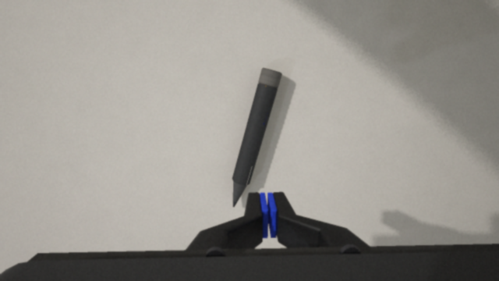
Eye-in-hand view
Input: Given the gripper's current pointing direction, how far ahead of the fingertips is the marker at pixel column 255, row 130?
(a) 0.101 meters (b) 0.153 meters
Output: a
